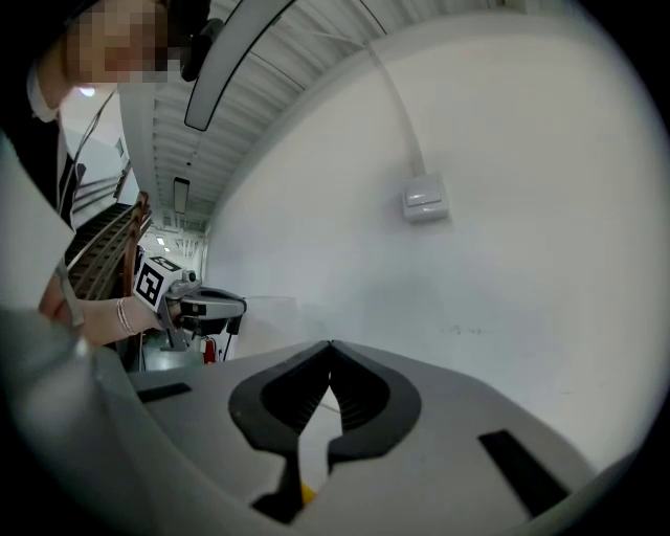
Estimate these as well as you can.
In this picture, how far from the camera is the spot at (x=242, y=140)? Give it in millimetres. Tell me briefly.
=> The camera is separated from the spot at (x=242, y=140) by 1351 mm.
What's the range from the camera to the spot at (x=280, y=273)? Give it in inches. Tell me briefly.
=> The camera sees the spot at (x=280, y=273) at a depth of 25.8 in.
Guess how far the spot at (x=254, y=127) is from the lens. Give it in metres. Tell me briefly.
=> The depth of the spot at (x=254, y=127) is 1.199 m.
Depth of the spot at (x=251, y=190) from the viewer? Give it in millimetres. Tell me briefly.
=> The depth of the spot at (x=251, y=190) is 1090 mm.
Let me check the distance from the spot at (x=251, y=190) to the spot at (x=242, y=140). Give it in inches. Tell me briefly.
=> The distance separating the spot at (x=251, y=190) and the spot at (x=242, y=140) is roughly 36.5 in.
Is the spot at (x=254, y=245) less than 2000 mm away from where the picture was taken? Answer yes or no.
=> Yes.
